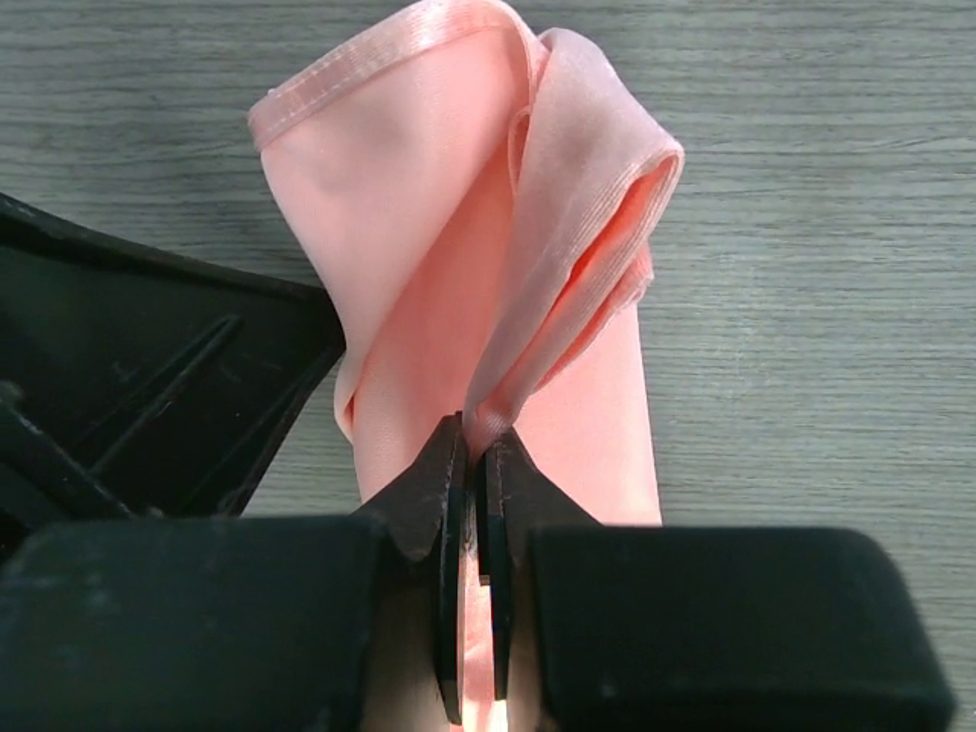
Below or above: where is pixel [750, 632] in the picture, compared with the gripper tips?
Below.
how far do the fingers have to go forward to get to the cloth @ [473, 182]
49 mm.
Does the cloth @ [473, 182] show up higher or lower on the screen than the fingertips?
Higher.
